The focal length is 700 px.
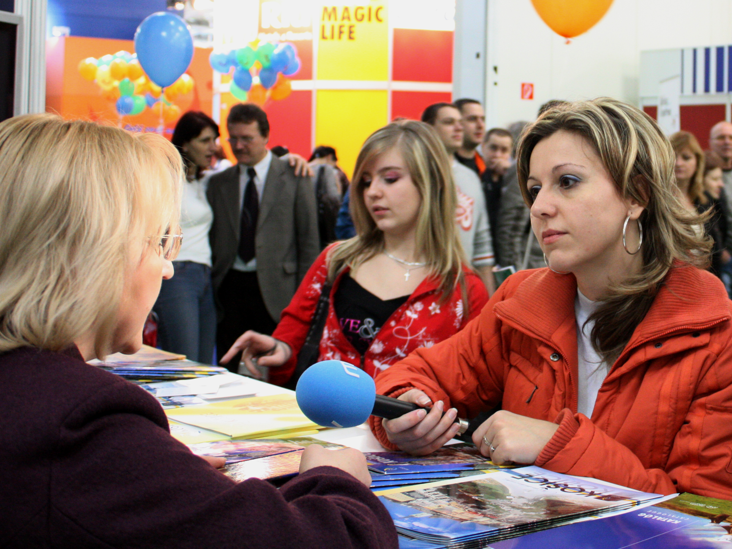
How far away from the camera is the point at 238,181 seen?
422cm

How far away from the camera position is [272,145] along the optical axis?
11.3m

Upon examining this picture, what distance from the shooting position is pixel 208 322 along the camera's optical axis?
4.06 metres

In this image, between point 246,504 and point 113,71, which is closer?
point 246,504

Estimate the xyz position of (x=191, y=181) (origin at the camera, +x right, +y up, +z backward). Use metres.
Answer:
(-1.02, 0.55, -4.12)

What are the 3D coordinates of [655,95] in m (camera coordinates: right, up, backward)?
(2.65, 1.64, -6.40)

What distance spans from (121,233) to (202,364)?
4.51 ft

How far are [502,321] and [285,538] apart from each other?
3.44 ft

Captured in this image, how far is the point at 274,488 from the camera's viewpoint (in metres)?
0.77

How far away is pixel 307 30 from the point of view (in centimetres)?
1120

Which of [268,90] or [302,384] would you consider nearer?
[302,384]

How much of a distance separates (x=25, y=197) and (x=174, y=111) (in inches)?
299

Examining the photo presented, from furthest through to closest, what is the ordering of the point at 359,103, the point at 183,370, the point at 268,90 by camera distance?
the point at 359,103 > the point at 268,90 > the point at 183,370

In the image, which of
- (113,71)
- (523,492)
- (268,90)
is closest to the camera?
(523,492)

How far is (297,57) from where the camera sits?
1121 centimetres

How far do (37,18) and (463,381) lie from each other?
225 cm

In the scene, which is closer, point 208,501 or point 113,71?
point 208,501

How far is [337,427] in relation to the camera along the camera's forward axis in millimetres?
1528

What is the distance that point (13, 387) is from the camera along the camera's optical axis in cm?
72

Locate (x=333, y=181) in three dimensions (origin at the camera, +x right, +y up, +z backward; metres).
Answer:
(-0.21, 0.60, -4.51)

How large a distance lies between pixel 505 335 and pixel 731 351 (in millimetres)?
500

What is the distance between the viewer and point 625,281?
1.50 meters

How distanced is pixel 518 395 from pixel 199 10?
1210 centimetres
